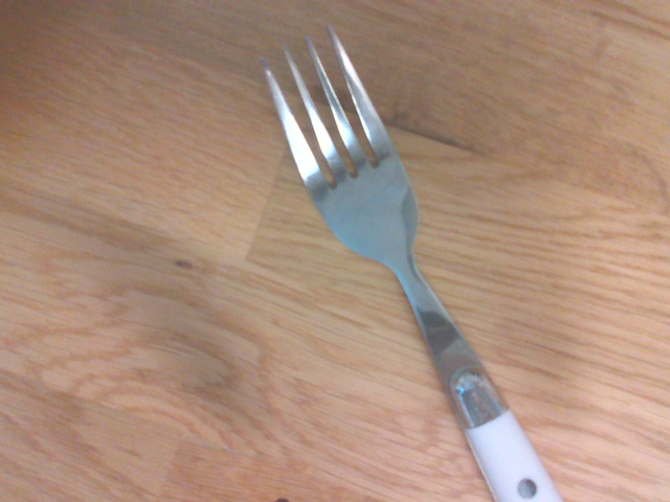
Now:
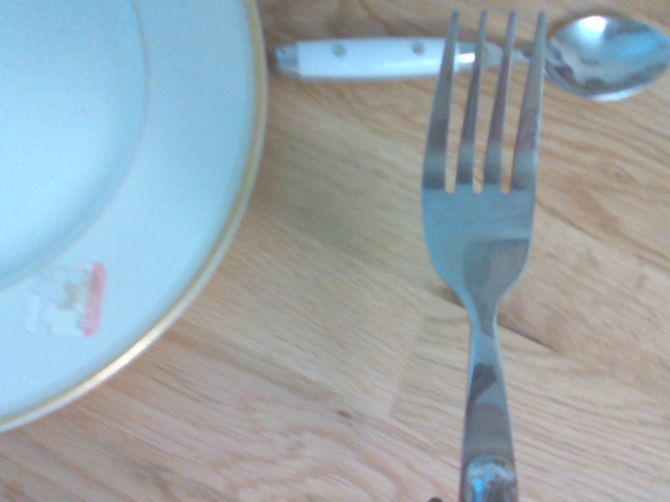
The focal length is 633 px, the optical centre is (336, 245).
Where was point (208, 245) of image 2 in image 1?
out of view
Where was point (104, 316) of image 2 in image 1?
out of view
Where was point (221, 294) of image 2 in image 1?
[6, 126]
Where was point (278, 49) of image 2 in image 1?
out of view
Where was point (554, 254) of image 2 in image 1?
[475, 22]
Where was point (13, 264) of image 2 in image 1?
out of view
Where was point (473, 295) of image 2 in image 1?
moved
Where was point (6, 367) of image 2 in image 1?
out of view
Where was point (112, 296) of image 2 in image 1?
out of view
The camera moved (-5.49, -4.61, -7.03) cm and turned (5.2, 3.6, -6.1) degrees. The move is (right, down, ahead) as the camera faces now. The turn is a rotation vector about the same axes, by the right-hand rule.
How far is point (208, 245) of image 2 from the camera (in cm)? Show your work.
Same point in image 1: out of view, so can't triangulate
Estimated depth ≈ 22.4 cm
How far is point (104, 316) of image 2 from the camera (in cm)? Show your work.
Same point in image 1: out of view, so can't triangulate
Estimated depth ≈ 22.3 cm
